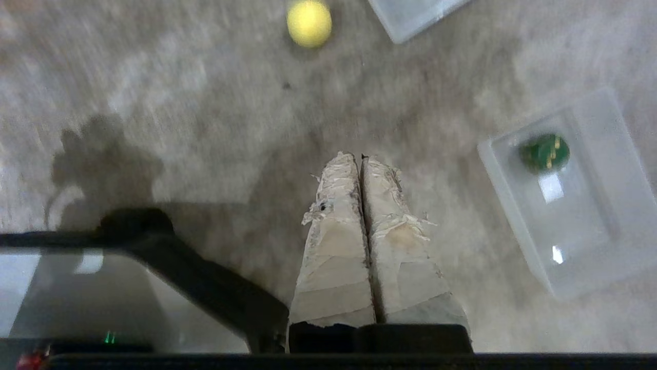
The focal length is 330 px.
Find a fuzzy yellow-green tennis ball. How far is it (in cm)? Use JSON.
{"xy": [311, 18], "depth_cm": 46.8}
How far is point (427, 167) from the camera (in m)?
0.54
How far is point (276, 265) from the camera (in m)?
0.58
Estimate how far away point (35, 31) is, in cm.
54.5
